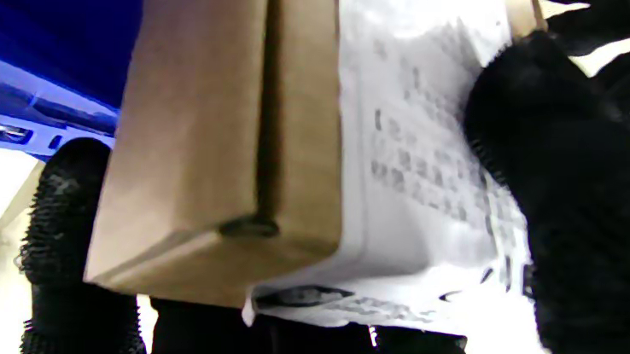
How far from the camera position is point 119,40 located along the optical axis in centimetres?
24.7

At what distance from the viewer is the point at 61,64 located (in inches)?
8.63

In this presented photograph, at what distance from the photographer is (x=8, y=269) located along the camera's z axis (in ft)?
1.80

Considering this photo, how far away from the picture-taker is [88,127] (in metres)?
0.18

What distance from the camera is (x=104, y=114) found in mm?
197

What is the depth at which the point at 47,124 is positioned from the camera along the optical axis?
14.0 centimetres
